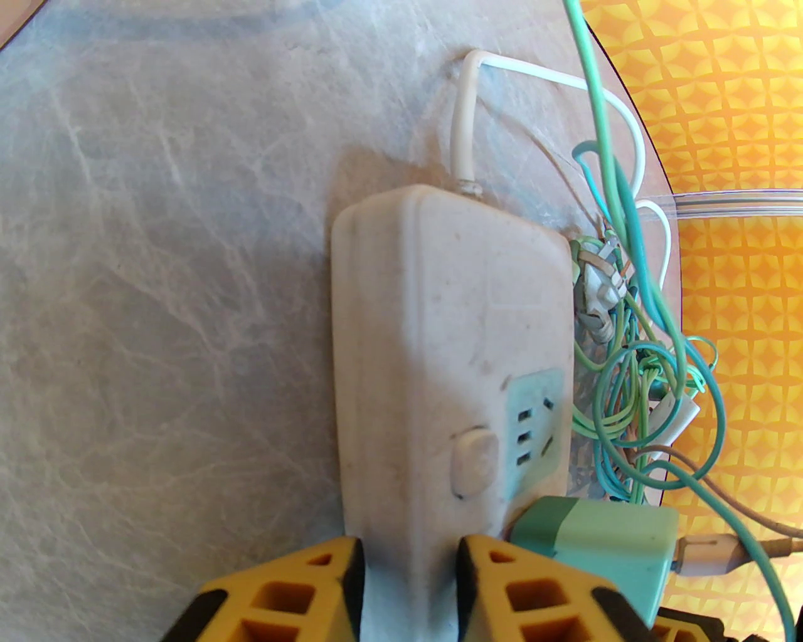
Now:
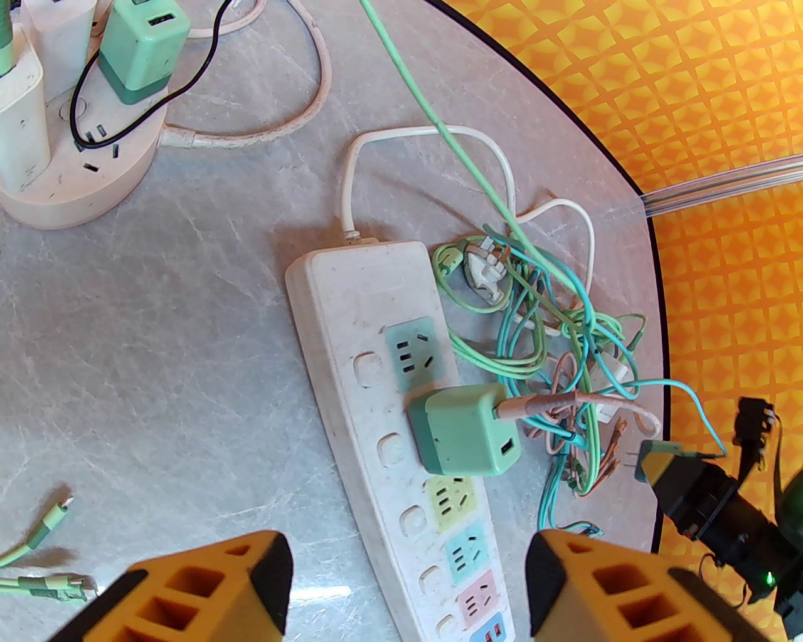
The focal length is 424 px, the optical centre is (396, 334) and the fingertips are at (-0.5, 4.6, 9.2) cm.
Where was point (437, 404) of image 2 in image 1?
[582, 542]
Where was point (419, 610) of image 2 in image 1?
out of view
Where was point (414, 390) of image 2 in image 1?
[521, 496]
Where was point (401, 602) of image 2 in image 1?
out of view
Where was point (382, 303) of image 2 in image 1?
[514, 331]
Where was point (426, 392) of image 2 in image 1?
[534, 499]
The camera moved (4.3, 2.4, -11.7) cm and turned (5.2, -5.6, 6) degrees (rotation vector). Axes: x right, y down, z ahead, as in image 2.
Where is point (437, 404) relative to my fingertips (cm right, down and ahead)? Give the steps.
In image 1: (582, 542)
Lens distortion: too large to triangulate
Depth ~ 19.6 cm
Right of the camera = (x - centre x) * depth / focal length = (437 - 396) * 19.6 / 424 = 1.9 cm
Down from the camera = (y - centre y) * depth / focal length = (404 - 334) * 19.6 / 424 = 3.2 cm
From the fingertips = (right, down, depth) - fingertips = (1.9, 3.2, 19.6) - (-0.5, 4.6, 9.2) = (2.4, -1.4, 10.4) cm
Between the fingers? no
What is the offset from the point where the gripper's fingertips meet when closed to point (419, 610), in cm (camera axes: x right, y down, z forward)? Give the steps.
In image 1: out of view, so can't triangulate
Depth ~ 20.0 cm
Right of the camera ~ 1.3 cm
Down from the camera ~ 15.7 cm
From the fingertips = (right, down, depth) - fingertips = (1.3, 15.7, 20.0) - (-0.5, 4.6, 9.2) = (1.8, 11.1, 10.8) cm
Between the fingers? no
